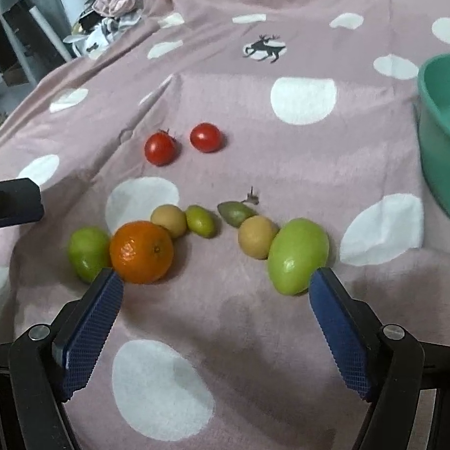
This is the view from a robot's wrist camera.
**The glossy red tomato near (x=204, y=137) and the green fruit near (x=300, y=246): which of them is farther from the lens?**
The glossy red tomato.

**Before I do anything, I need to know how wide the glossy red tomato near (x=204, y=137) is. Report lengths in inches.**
1.2 inches.

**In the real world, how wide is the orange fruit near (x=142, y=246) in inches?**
1.7 inches.

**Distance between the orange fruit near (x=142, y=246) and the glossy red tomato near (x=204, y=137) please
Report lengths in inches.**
5.2 inches.

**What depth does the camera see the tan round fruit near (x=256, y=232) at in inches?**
7.7 inches.

